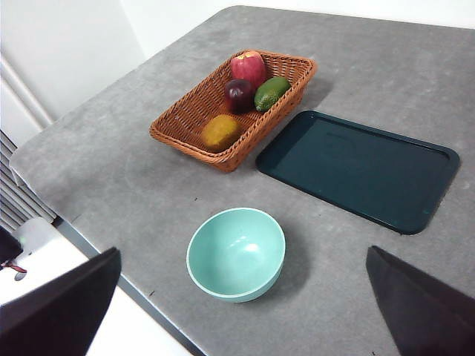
* **the dark teal flat plate long side (mm):** 268
* **distance from camera to the orange-brown fruit (mm):** 551
* **dist the dark red fruit @ (238, 93) to the green fruit @ (271, 92) (mm):** 59
